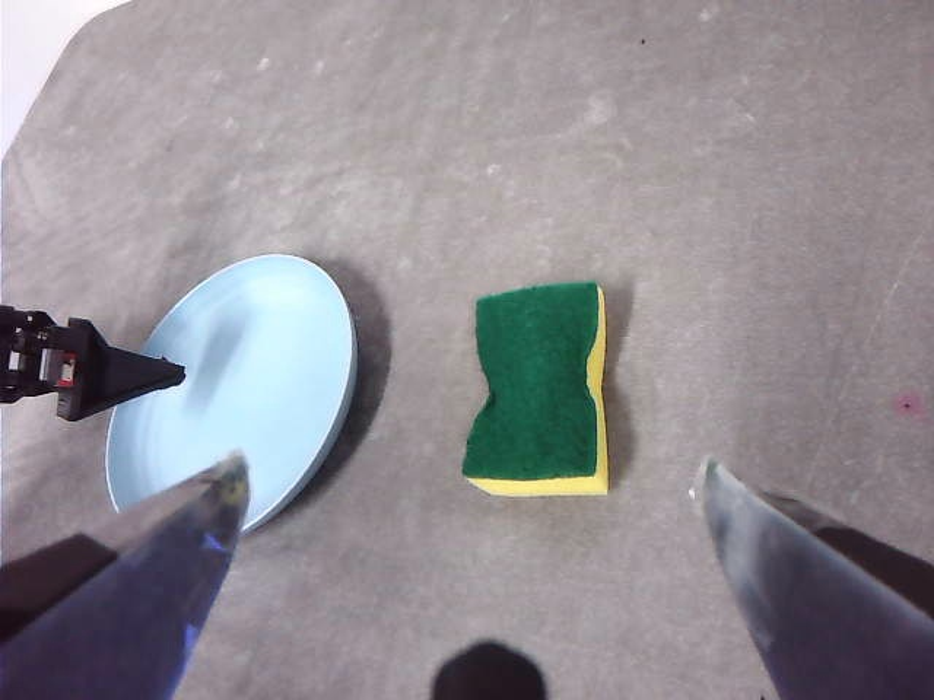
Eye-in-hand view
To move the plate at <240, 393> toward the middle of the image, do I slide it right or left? Right
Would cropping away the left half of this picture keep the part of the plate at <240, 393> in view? No
